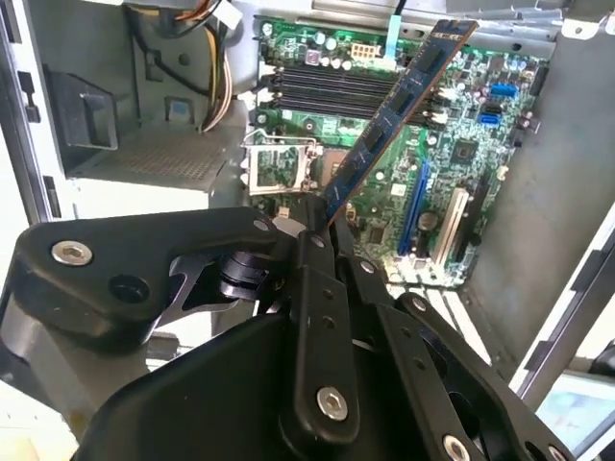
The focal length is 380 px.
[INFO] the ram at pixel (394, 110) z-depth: 14 centimeters.
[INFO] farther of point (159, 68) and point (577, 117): Point (159, 68).
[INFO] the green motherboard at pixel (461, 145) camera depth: 35 centimeters.
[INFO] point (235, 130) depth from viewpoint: 34 centimeters.
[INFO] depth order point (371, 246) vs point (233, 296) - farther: Point (371, 246).
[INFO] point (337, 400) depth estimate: 6 centimeters.
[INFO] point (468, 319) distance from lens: 39 centimeters.
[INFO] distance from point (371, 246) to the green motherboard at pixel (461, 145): 13 centimeters.
